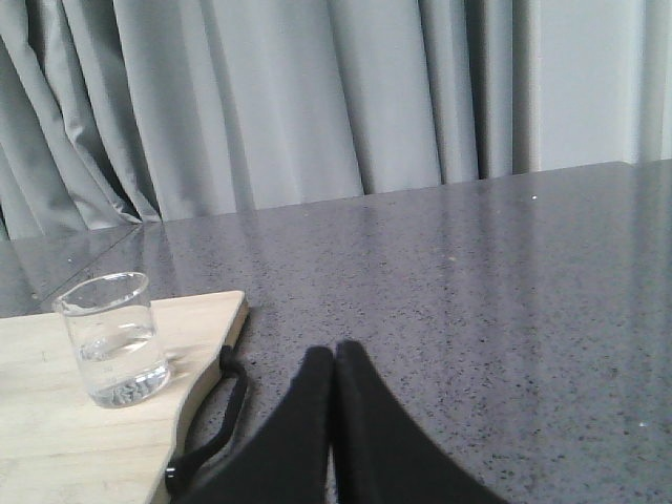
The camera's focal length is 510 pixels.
**Question:** Guess how far the spot at pixel (361, 362) is from the lens.
**Answer:** 102mm.

**Question:** Guess how far the spot at pixel (296, 358) is from the lens.
**Answer:** 336mm.

**Question:** Guess how far the spot at pixel (604, 330) is from the lens.
**Answer:** 319mm.

**Question:** Guess how far the spot at pixel (614, 112) is from the lens.
**Answer:** 694mm.

**Question:** Guess how far the spot at pixel (479, 338) is from the lens.
**Answer:** 329mm.

**Question:** Guess how far the spot at pixel (467, 453) is from the lens.
**Answer:** 237mm.

**Question:** How far into the scene is the spot at pixel (536, 112), counting from the camera?
**Answer:** 699mm.

